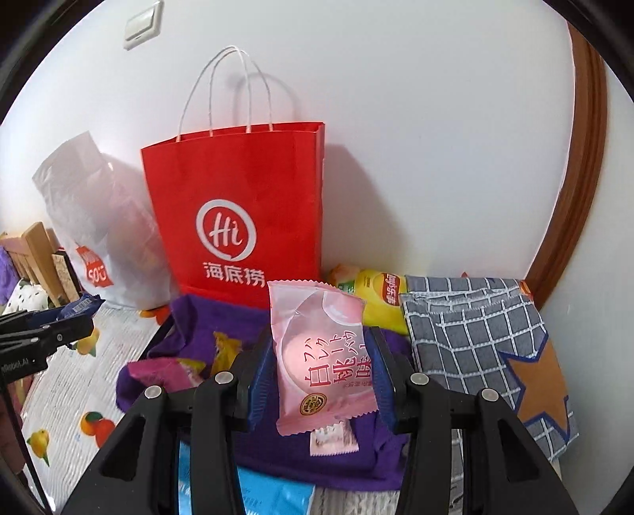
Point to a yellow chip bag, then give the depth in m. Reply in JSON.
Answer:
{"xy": [380, 297], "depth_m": 0.355}

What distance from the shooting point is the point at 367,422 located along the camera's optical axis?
23.1cm

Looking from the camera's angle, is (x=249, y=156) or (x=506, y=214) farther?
(x=506, y=214)

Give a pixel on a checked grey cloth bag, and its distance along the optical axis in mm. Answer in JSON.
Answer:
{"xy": [476, 337], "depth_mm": 300}

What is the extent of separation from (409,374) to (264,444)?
0.223 m

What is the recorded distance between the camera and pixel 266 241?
0.274 metres

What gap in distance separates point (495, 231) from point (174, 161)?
19.72 inches

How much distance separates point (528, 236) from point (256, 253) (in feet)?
1.600

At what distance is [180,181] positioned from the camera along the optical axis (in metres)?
0.238

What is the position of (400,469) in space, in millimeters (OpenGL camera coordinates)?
(75, -191, -166)

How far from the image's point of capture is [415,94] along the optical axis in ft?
0.819

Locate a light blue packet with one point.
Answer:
(277,495)

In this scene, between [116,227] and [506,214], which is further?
[506,214]

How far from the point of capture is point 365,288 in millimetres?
361

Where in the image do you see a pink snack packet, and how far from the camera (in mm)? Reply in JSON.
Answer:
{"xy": [321, 357], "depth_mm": 94}

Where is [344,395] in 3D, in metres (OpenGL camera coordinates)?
(0.010, -0.053, -0.092)

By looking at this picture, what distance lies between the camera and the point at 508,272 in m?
0.401

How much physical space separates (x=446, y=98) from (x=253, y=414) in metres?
0.387

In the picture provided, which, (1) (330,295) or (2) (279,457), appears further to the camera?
(2) (279,457)

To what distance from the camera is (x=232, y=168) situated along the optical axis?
224mm

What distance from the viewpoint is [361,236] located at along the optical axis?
15.36 inches
